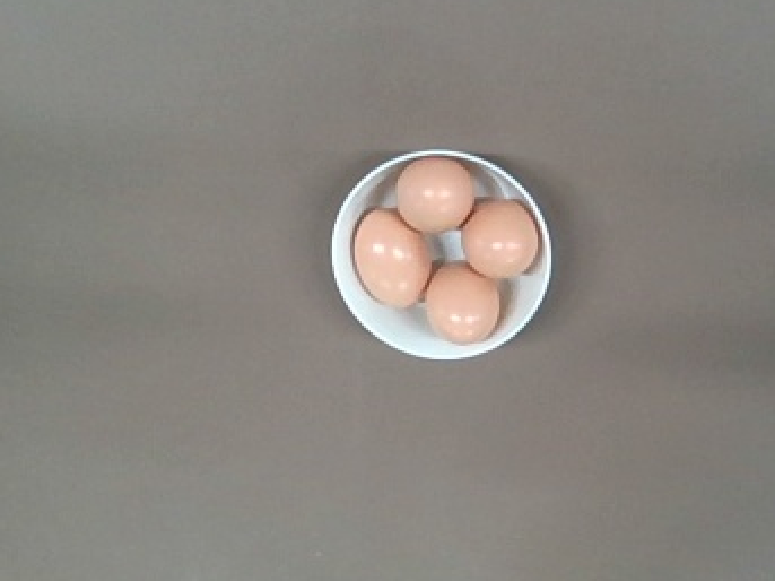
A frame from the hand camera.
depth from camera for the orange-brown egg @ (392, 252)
around 18.9 inches

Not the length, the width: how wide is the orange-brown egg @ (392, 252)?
around 1.9 inches

